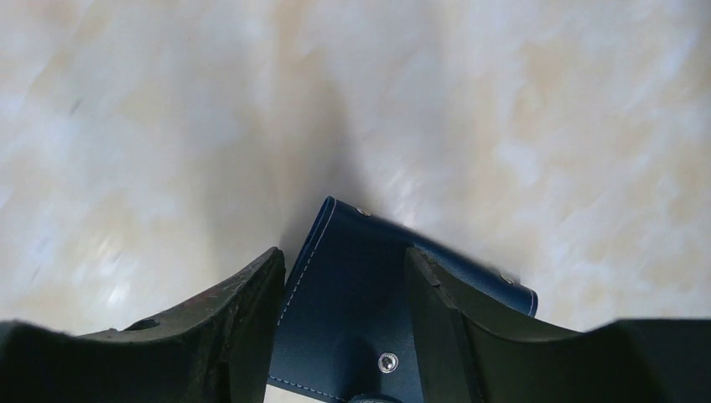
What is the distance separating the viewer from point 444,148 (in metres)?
0.155

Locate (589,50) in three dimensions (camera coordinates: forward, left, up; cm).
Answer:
(15.6, -10.2, 6.6)

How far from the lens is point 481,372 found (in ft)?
0.214

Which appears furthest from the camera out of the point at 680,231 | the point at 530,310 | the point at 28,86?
the point at 680,231

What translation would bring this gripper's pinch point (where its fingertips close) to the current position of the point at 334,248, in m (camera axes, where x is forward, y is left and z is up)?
(-0.009, 0.004, 0.003)

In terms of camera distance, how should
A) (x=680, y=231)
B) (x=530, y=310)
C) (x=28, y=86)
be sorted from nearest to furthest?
1. (x=28, y=86)
2. (x=530, y=310)
3. (x=680, y=231)

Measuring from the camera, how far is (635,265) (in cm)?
17.9

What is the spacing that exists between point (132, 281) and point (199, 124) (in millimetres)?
70

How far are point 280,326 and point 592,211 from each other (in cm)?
15.1

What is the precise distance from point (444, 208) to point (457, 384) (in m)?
0.090

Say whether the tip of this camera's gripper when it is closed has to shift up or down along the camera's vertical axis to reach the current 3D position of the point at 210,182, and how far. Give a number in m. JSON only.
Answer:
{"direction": "up", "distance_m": 0.029}

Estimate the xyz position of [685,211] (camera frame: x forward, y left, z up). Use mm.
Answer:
(177, -163, -4)

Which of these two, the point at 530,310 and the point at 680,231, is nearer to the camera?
the point at 530,310

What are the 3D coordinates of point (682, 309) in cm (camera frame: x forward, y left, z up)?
(18.7, -17.1, -5.5)

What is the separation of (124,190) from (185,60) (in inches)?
2.19

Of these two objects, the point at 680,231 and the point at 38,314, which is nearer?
the point at 38,314

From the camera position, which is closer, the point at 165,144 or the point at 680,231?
the point at 165,144

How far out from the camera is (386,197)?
0.155m

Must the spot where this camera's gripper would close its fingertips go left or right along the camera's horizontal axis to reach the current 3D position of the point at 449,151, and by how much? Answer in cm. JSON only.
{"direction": "right", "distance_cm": 4.4}

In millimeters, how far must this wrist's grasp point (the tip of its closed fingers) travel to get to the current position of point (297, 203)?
29

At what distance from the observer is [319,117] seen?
0.477 ft

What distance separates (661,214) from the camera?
17.5 cm

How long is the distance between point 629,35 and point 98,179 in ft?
0.751

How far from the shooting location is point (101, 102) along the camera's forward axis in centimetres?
13.4

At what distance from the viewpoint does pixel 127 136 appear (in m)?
0.137

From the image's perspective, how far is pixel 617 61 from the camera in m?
0.158
